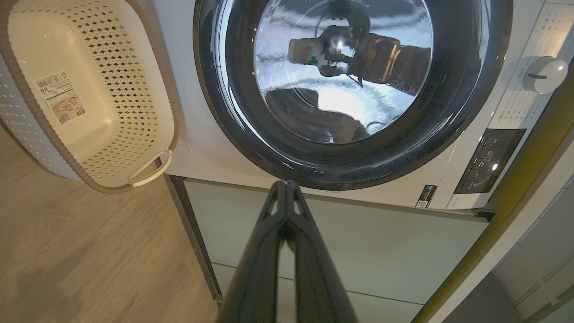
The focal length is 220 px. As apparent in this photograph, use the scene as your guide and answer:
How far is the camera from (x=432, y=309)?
667 mm

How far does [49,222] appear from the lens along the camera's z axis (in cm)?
38.1

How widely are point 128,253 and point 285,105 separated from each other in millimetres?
563

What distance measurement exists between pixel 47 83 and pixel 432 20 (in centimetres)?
64.7

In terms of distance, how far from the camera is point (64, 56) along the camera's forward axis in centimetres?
37.6

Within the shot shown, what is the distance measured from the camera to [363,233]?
0.579 metres

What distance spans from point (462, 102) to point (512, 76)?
3.40 inches

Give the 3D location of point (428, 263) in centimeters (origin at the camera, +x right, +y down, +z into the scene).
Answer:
(38.7, 28.9, 58.4)

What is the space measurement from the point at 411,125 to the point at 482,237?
1.166ft

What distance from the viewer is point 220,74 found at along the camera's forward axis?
1.376ft

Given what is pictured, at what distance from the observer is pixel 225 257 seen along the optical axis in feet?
2.676

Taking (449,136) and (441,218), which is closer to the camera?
(449,136)

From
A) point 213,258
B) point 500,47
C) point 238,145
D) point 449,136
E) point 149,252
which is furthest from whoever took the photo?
point 213,258

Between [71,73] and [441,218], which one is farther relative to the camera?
[441,218]

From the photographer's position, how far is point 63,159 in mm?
300

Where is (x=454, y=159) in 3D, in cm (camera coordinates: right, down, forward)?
(33.1, 0.4, 42.2)

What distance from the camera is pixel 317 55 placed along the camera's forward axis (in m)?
0.408
